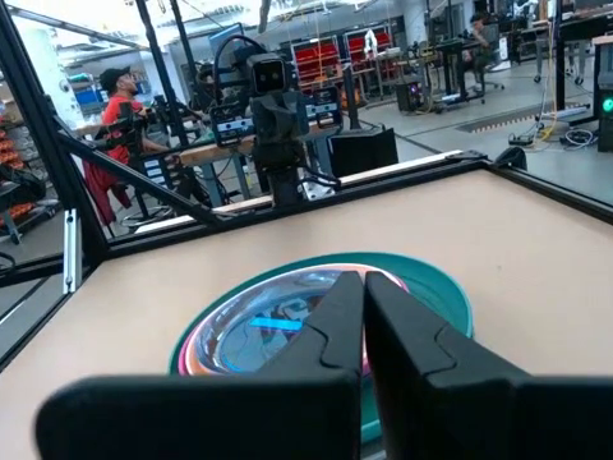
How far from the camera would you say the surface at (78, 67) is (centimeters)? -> 354.8 centimeters
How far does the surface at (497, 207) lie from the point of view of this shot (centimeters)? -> 58.0 centimeters
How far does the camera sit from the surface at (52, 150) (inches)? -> 28.0 inches
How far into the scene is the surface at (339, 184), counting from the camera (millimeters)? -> 777 millimeters
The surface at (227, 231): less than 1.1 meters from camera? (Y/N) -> Y
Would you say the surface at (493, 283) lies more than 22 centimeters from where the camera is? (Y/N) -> Y
